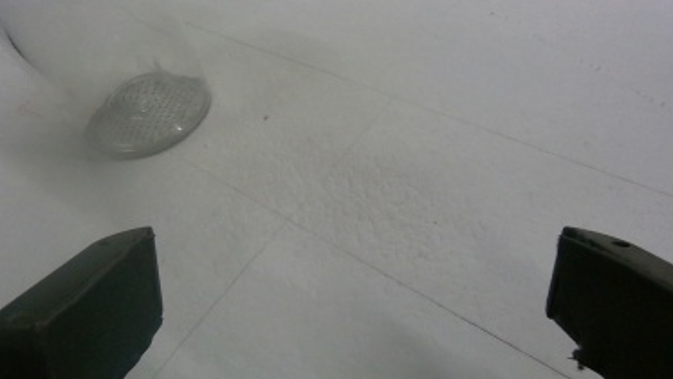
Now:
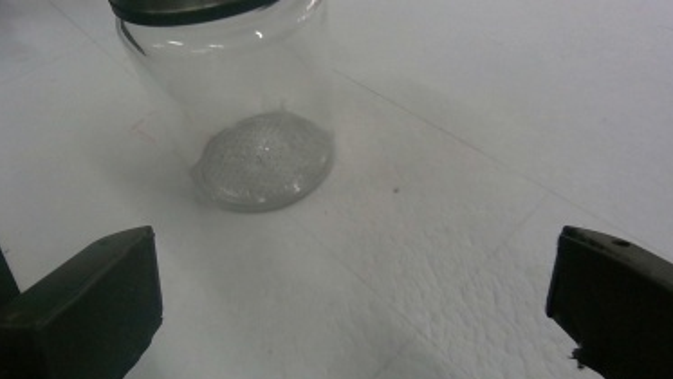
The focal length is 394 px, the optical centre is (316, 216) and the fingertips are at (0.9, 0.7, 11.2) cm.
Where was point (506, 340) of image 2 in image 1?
[358, 211]
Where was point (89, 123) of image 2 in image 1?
out of view
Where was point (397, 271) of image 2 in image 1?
[269, 179]
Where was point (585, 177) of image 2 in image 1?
[421, 82]
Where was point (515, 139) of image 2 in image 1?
[365, 62]
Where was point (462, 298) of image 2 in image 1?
[323, 188]
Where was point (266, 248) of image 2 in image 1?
[155, 182]
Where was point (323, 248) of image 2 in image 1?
[205, 173]
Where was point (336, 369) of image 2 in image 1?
[220, 260]
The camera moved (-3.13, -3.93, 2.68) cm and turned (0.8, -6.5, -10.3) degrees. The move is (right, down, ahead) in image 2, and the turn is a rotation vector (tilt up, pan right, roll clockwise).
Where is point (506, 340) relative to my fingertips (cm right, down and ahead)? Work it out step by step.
Same point in image 1: (358, 211)
Lens distortion: small
Corrected for the turn = (358, 211) rotated by (-0.8, 6.5, 10.3) degrees = (403, 228)
Disparity in y = 228 - 340 = -112 px
Pixels from centre = 228 - 216 = 12 px
Depth = (focal length * move down - pixels from centre * move ahead) / disparity = (394 * (-3.93) - 12 * 2.68) / (-112) = (-1548.42 - 32.16) / (-112) = -1580.58 / (-112) = 14.1 cm
Right of the camera = (x - centre x) * depth / focal length = (506 - 316) * 14.1 / 394 = 6.8 cm
Down from the camera = (y - centre y) * depth / focal length = (340 - 216) * 14.1 / 394 = 4.4 cm
Offset = (right, down, depth) - fingertips = (6.8, 4.4, 14.1) - (0.9, 0.7, 11.2) = (5.9, 3.7, 2.9) cm
Would the fingertips close on that exact spot? no
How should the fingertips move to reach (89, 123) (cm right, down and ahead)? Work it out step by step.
Same point in image 1: out of view, so can't triangulate
Depth by eye: about 23.4 cm
Right of the camera: about -13.7 cm
Down from the camera: about -5.6 cm
Offset = (right, down, depth) - fingertips = (-13.7, -5.6, 23.4) - (0.9, 0.7, 11.2) = (-14.6, -6.3, 12.2) cm
Would the fingertips close on that exact spot? no
